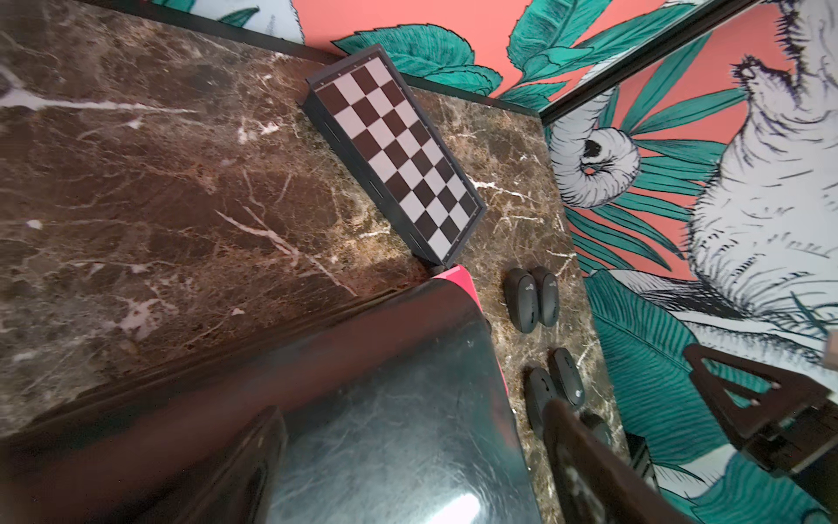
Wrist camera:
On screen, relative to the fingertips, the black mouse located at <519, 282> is higher.
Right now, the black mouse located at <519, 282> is 0.39 meters from the gripper tips.
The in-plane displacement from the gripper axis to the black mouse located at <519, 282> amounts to 0.17 meters right and 0.15 meters down.
